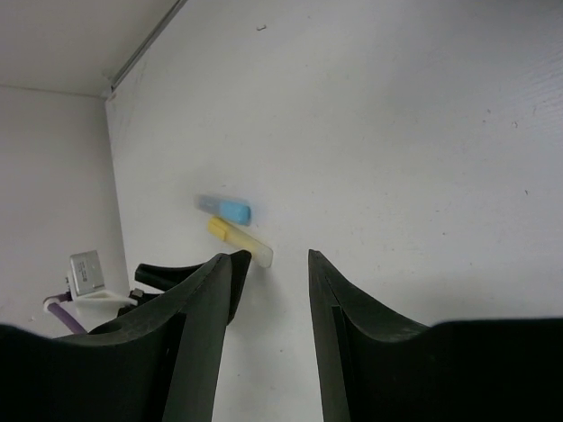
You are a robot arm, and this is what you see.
Depth comparison between the point at [161, 131] and the point at [252, 329]: which is farther? Answer in a sentence.
That would be the point at [161, 131].
What's the as-the-crow-flies distance from the point at [445, 236] to the point at [226, 343]? A rough figure will do. Tell me briefly.
342 millimetres or so.
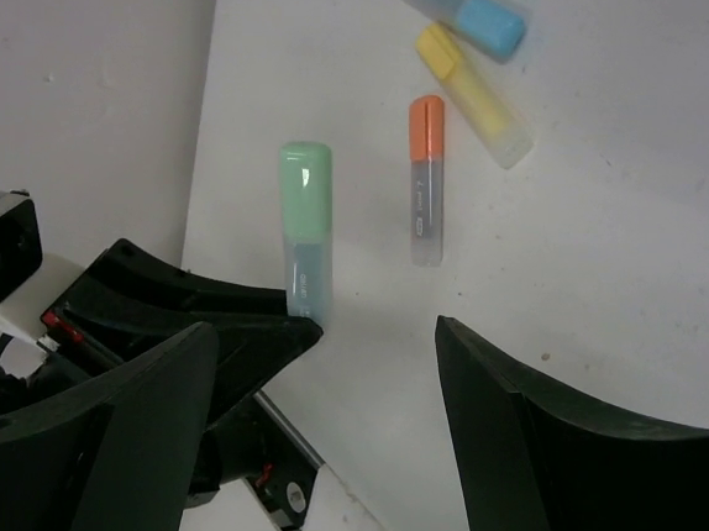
Depth comparison between the point at [479, 62] and the point at [376, 158]: which is farther? Answer in a sentence.
That would be the point at [376, 158].
What's the as-the-crow-flies distance from the point at [376, 158] to the point at [481, 163]? A rough figure will do. Tell me briefly.
100 millimetres or so.
